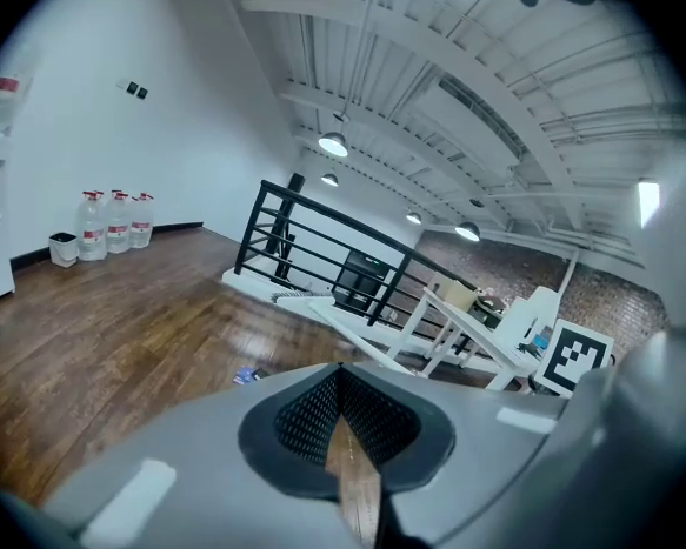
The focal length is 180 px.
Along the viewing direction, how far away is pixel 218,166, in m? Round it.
2.2 m
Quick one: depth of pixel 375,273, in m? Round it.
7.7 m
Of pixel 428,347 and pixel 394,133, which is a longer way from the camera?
pixel 394,133
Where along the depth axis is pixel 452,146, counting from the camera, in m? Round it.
2.5 m
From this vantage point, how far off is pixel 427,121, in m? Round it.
1.8 m
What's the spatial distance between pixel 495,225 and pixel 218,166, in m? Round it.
6.3 m
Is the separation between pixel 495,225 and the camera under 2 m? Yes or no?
no
